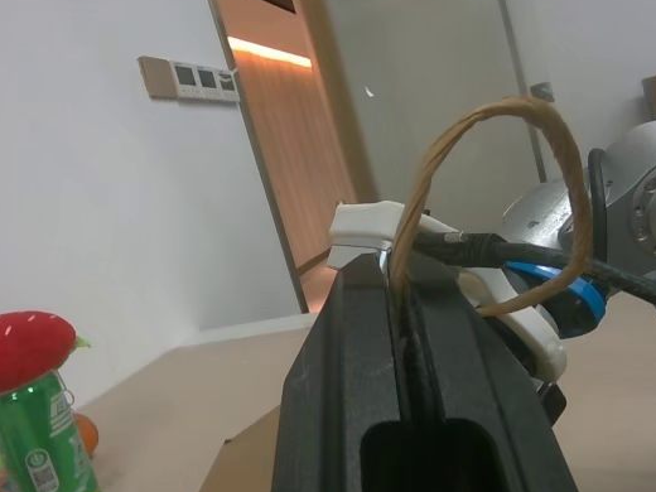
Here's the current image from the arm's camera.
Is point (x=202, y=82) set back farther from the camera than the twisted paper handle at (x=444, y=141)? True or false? True.
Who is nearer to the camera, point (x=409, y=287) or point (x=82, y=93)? I'd say point (x=409, y=287).
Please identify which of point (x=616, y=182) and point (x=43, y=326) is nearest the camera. Point (x=616, y=182).
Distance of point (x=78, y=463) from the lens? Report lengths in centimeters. Somewhere near 40.8 cm.
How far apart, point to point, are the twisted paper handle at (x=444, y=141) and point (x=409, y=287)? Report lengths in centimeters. They're about 2.4 cm apart.
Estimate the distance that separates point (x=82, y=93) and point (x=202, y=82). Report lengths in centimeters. ~37.8 cm
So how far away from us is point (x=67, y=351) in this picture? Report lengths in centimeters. Approximately 42.1 cm.
